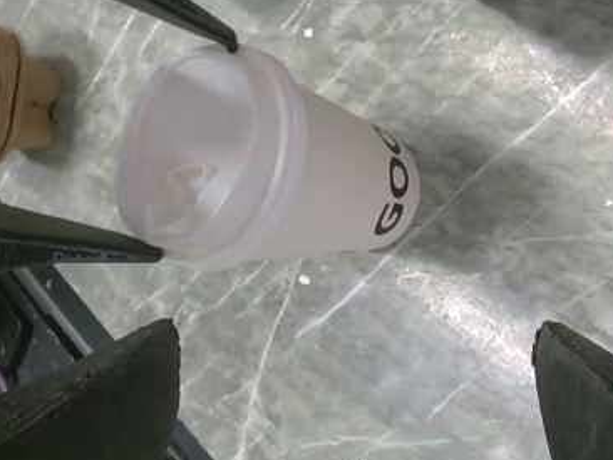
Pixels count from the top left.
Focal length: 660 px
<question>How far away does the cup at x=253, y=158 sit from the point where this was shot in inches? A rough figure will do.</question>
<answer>9</answer>
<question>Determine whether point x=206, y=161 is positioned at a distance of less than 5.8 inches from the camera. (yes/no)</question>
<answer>no</answer>
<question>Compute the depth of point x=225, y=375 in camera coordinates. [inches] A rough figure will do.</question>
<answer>16</answer>
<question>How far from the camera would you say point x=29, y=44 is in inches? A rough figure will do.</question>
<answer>24</answer>
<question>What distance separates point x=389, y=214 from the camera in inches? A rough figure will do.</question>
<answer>12</answer>
